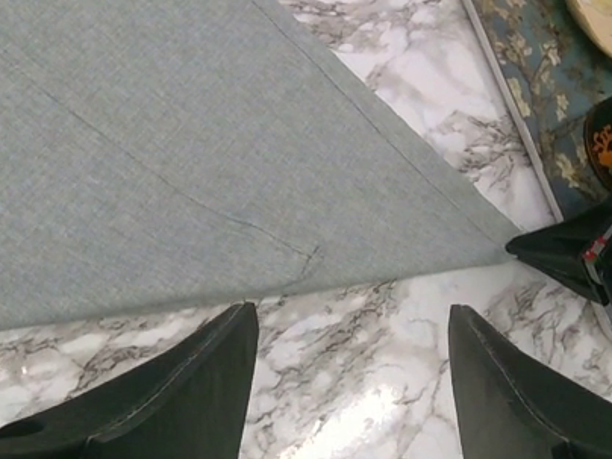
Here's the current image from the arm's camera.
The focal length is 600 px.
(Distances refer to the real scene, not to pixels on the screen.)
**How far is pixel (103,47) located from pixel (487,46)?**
31.5 cm

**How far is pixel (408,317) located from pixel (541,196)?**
18.4 cm

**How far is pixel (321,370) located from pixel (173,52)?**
22.8 cm

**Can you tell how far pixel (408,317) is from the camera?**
42.6 cm

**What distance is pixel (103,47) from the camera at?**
38.0 cm

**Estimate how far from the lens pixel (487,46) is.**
51.1 cm

